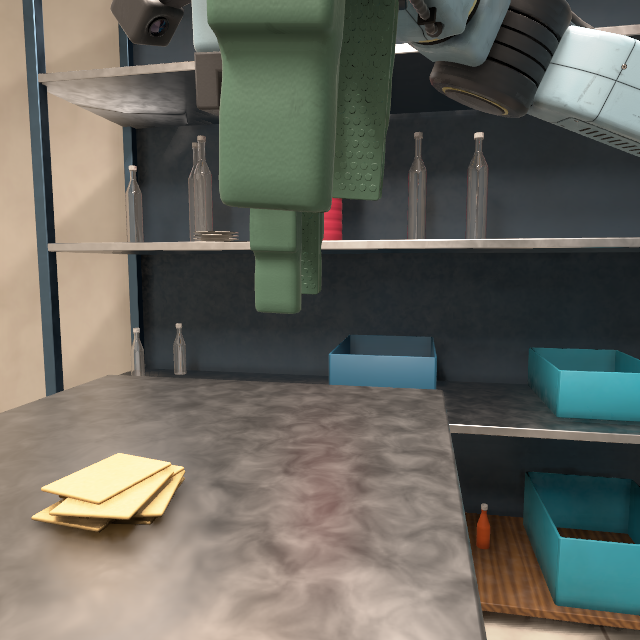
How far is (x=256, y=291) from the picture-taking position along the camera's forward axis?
0.234m

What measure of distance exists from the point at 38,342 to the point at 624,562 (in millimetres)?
2787

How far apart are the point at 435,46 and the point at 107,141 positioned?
2537 millimetres

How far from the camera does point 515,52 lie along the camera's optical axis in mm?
412

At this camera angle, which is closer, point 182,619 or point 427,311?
point 182,619

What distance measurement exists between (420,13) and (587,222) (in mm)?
1952

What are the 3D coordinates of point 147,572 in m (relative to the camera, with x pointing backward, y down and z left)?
(-0.472, 0.234, 0.160)

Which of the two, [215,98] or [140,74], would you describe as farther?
[140,74]

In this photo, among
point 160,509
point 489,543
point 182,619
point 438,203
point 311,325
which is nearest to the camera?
point 182,619

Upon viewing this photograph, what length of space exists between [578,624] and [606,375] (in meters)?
0.802

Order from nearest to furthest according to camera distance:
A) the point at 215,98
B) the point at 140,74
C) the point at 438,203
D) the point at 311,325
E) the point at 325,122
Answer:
the point at 325,122, the point at 215,98, the point at 140,74, the point at 438,203, the point at 311,325

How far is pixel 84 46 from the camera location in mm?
2518

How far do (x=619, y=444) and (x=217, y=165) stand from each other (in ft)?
6.759

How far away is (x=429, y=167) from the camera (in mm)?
2093

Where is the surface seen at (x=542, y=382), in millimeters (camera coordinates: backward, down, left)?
(-1764, 216, -770)

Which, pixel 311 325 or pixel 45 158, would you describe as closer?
pixel 45 158

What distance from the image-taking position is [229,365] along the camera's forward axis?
235.5cm

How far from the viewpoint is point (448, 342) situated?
2.153m

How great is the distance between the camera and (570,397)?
5.134ft

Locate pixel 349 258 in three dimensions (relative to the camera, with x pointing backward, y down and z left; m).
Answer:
(-2.196, -0.265, -0.127)

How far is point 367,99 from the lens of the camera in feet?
0.650

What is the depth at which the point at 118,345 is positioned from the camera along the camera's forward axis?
2.657m

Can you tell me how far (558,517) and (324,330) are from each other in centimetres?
121.9
